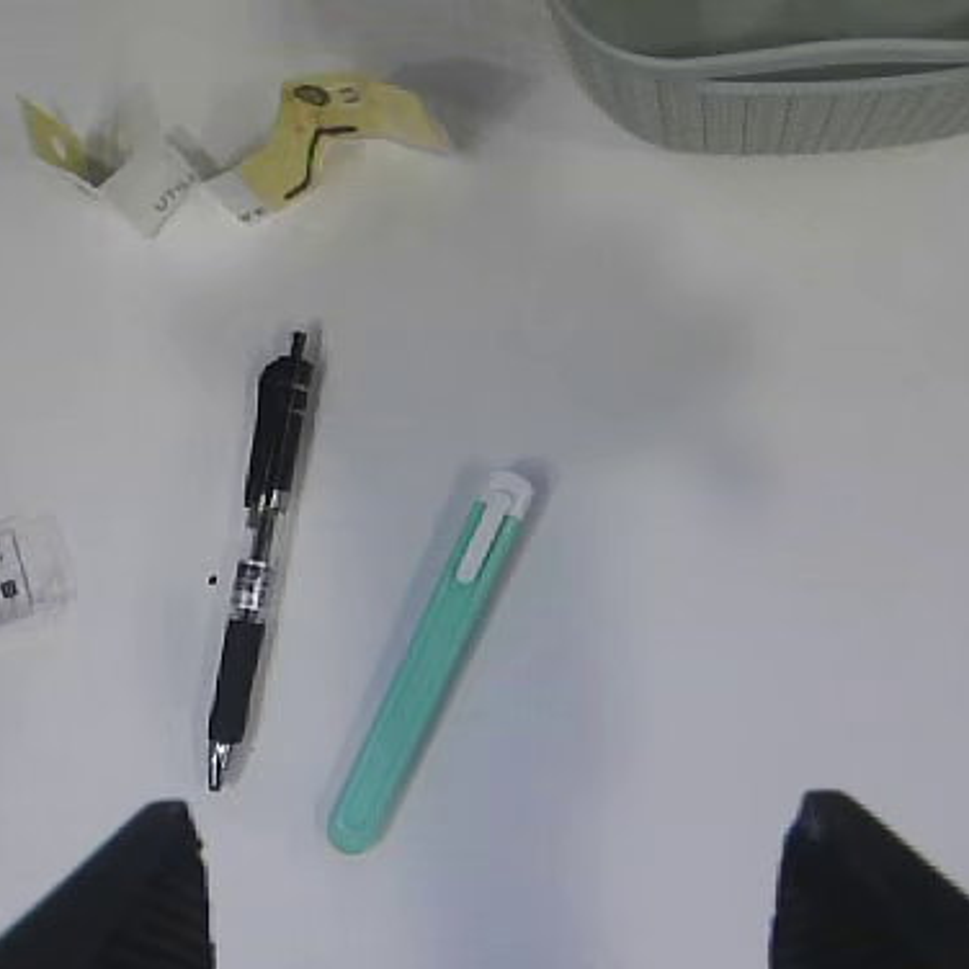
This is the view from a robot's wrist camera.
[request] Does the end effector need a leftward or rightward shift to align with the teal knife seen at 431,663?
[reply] Left.
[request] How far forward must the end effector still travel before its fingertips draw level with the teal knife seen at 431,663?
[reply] 23.9cm.
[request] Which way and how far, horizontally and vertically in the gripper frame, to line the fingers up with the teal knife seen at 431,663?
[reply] 1.1cm left and 11.2cm down.
